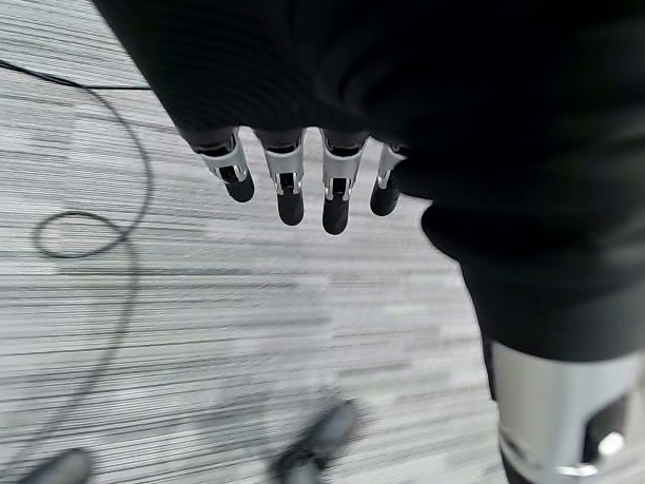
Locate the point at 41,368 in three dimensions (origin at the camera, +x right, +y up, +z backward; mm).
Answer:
(-419, -189, -489)

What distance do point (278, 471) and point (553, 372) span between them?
0.657 meters

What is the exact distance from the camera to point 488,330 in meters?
0.073

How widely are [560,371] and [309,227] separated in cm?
65.1

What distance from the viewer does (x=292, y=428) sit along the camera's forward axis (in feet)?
1.979

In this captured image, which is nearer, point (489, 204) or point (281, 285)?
point (489, 204)

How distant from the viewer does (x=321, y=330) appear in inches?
26.29

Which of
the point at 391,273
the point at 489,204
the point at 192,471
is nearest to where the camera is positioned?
the point at 489,204

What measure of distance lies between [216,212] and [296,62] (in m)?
0.609

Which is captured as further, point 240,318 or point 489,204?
point 240,318

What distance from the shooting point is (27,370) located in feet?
1.582

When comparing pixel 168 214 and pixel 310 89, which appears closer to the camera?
pixel 310 89

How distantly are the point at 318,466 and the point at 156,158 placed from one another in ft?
2.074

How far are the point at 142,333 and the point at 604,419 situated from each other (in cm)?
61.3

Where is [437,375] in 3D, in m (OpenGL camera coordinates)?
(0.268, -0.311, -0.750)

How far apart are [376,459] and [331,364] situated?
21.3 cm

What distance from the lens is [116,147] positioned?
0.597m

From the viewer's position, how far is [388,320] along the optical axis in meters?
0.731

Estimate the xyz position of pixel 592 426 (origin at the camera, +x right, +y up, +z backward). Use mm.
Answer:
(57, -39, -67)

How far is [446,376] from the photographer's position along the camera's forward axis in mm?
759

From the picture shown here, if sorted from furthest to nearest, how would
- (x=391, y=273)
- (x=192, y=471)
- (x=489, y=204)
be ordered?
(x=391, y=273) → (x=192, y=471) → (x=489, y=204)

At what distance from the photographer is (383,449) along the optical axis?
26.01 inches

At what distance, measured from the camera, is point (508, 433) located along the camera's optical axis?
82 millimetres
